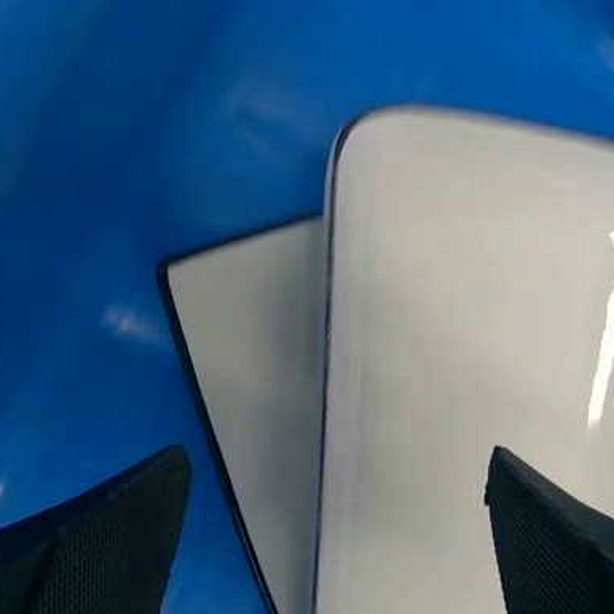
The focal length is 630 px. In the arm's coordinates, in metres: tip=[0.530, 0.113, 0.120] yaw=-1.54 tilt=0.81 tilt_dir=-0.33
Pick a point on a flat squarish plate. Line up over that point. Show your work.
Flat squarish plate: pixel (249, 413)
Where the gripper would land: (260, 400)
Offset right in the picture ≈ -0.004 m
Offset up in the picture ≈ -0.005 m
Picture right, in the arm's axes = (cos(yaw), sin(yaw)) = (cos(-1.54), sin(-1.54)) = (0.031, -1.000)
Picture up, in the arm's axes = (-sin(yaw), cos(yaw)) = (1.000, 0.031)
Move = offset right × picture right + offset up × picture up = -0.004 × (0.031, -1.000) + (-0.005) × (1.000, 0.031) = (-0.005, 0.004) m
New position = tip + move = (0.530, 0.113) + (-0.005, 0.004) = (0.525, 0.117) m
Length of the move = √((-0.005)² + 0.004²) = 0.006 m
Lined up before the move (within 0.02 m)? 0.006 < 0.02, so yes
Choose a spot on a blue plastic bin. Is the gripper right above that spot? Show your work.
Blue plastic bin: pixel (10, 238)
Where the gripper would land: (260, 400)
Offset right in the picture ≈ -0.079 m
Offset up in the picture ≈ 0.055 m
Picture right, in the arm's axes = (cos(yaw), sin(yaw)) = (cos(-1.54), sin(-1.54)) = (0.031, -1.000)
Picture up, in the arm's axes = (-sin(yaw), cos(yaw)) = (1.000, 0.031)
Move = offset right × picture right + offset up × picture up = -0.079 × (0.031, -1.000) + 0.055 × (1.000, 0.031) = (0.053, 0.081) m
New position = tip + move = (0.530, 0.113) + (0.053, 0.081) = (0.583, 0.194) m
Length of the move = √(0.053² + 0.081²) = 0.097 m
Lined up (within 0.02 m)? 0.097 ≥ 0.02, so no
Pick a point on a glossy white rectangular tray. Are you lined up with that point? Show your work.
Glossy white rectangular tray: pixel (504, 397)
Where the gripper would land: (260, 400)
Offset right in the picture ≈ 0.086 m
Offset up in the picture ≈ 0.000 m
Picture right, in the arm's axes = (cos(yaw), sin(yaw)) = (cos(-1.54), sin(-1.54)) = (0.031, -1.000)
Picture up, in the arm's axes = (-sin(yaw), cos(yaw)) = (1.000, 0.031)
Move = offset right × picture right + offset up × picture up = 0.086 × (0.031, -1.000) + 0.000 × (1.000, 0.031) = (0.003, -0.086) m
New position = tip + move = (0.530, 0.113) + (0.003, -0.086) = (0.533, 0.027) m
Length of the move = √(0.003² + (-0.086)²) = 0.086 m
Lined up (within 0.02 m)? 0.086 ≥ 0.02, so no
